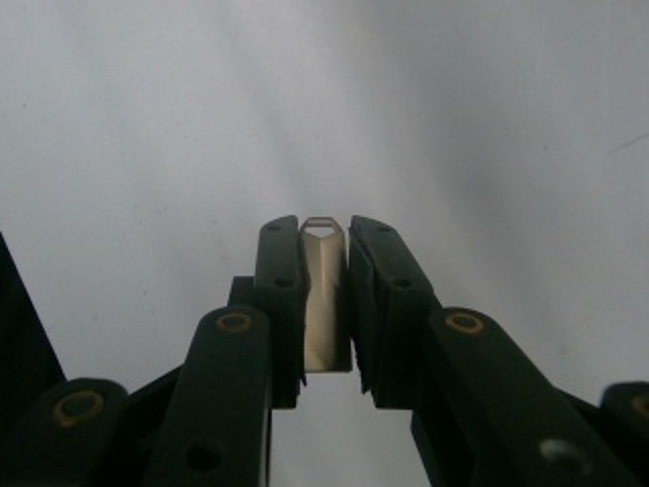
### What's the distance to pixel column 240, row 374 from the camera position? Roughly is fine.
6 cm.

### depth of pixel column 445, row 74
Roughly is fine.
16 cm.

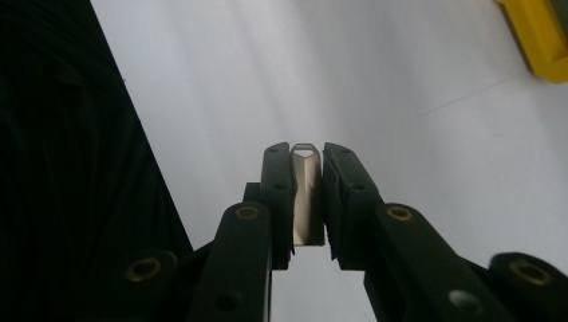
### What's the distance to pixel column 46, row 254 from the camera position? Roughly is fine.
29 cm.

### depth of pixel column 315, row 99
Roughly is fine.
24 cm.

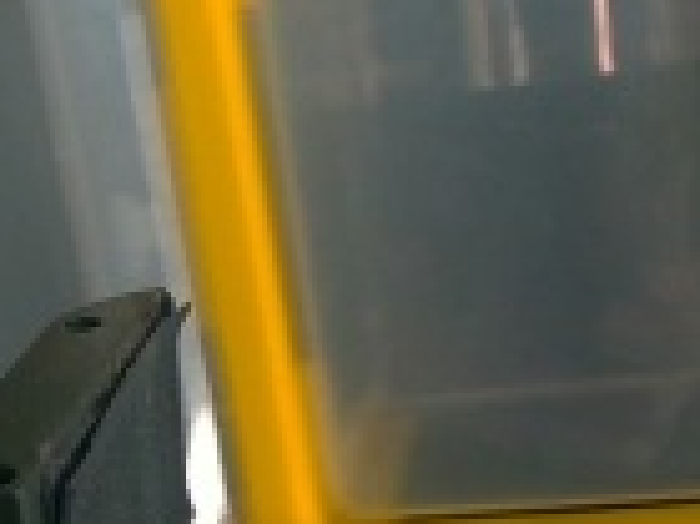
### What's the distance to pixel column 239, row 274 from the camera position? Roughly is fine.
18 cm.

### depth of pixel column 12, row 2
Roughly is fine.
18 cm.

